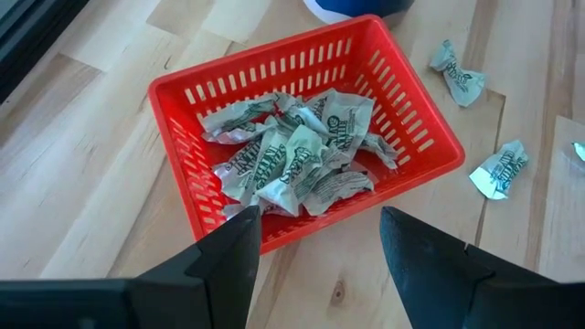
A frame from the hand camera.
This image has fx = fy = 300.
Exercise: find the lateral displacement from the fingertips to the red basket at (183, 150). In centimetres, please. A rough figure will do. 7 cm to the left, more or less.
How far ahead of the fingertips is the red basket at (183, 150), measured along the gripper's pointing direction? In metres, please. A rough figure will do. Around 0.06 m forward.
